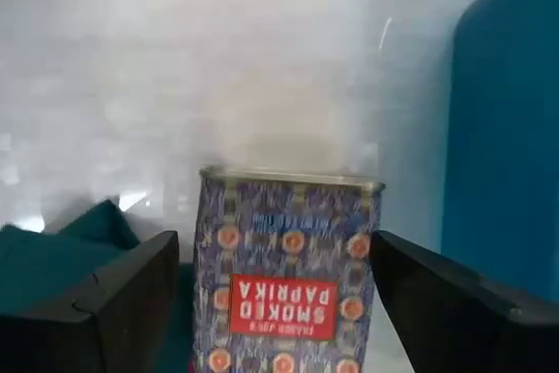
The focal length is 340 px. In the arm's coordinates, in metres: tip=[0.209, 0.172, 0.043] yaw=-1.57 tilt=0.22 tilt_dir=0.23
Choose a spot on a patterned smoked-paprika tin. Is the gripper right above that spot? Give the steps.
Patterned smoked-paprika tin: at (287, 274)
Spot straight below the gripper: (278, 247)
Gap right in the picture ≈ 0.003 m
Gap up in the picture ≈ -0.009 m
Picture right, in the arm's axes = (cos(yaw), sin(yaw)) = (cos(-1.57), sin(-1.57)) = (0.001, -1.000)
Picture up, in the arm's axes = (-sin(yaw), cos(yaw)) = (1.000, 0.001)
Move = gap right * picture right + gap up * picture up = 0.003 * (0.001, -1.000) + (-0.009) * (1.000, 0.001) = (-0.009, -0.003) m
Target = tip + move = (0.209, 0.172) + (-0.009, -0.003) = (0.200, 0.169) m
Distance to move = sqrt((-0.009)^2 + (-0.003)^2) = 0.009 m
Lined up (within 0.02 m)? 0.009 < 0.02, so yes
